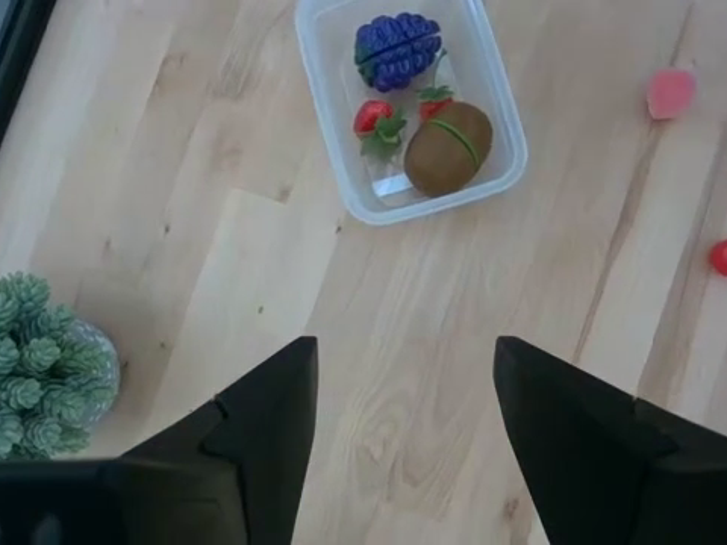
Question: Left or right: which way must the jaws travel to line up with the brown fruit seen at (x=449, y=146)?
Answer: right

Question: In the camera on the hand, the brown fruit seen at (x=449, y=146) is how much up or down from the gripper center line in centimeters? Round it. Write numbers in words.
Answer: up three centimetres

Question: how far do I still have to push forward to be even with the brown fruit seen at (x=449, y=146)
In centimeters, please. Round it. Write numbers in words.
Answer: twenty-three centimetres

